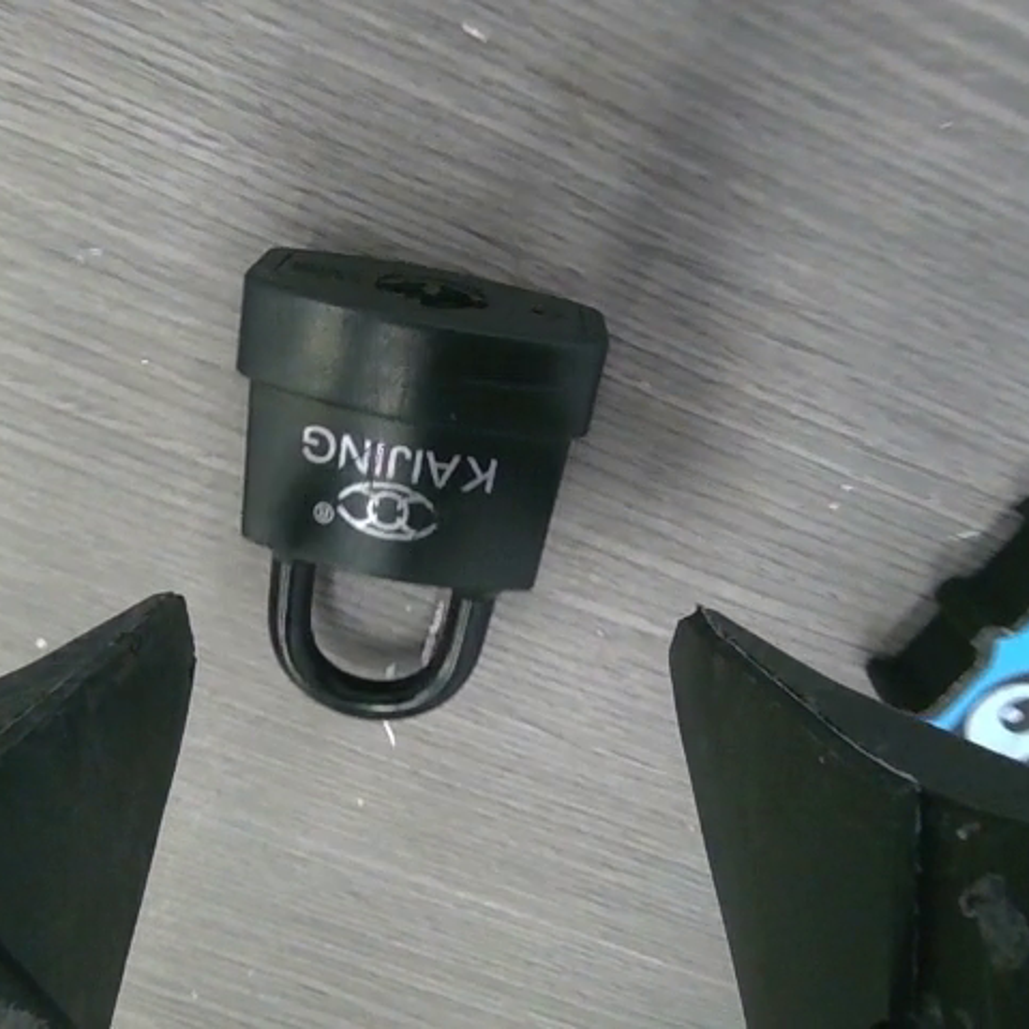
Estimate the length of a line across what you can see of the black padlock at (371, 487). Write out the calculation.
True size ≈ 5.2 cm
Edge pixels: (245, 462), (550, 523)
Apparent size = √((550 - 245)² + (523 - 462)²) = 311 px
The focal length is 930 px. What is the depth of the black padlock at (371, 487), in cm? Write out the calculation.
Depth = focal length · true size / apparent size = 930 · 5.2 / 311 = 15.5 cm
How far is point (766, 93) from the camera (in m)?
0.15
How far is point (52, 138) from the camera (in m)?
0.16
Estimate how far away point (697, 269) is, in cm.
15.8
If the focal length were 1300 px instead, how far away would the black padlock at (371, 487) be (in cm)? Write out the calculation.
Depth = focal length · true size / apparent size = 1300 · 5.2 / 311 = 21.7 cm
